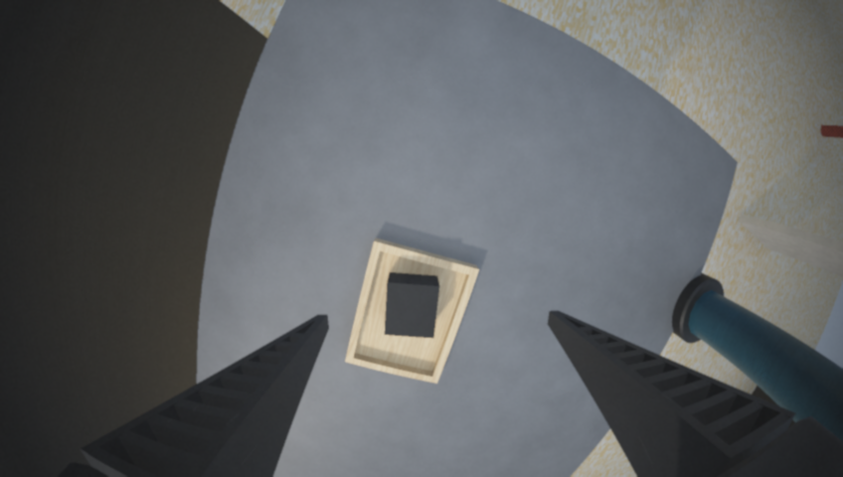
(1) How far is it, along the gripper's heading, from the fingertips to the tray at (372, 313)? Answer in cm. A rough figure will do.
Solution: 17 centimeters or so.
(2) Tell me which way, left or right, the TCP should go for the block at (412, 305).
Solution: Left, I think.
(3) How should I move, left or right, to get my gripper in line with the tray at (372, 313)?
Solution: Left.
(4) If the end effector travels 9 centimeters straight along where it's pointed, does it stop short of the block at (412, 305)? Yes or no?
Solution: Yes
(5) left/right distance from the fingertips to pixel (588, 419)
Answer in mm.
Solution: From here, 216 millimeters to the right.
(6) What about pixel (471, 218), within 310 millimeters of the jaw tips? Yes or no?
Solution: Yes
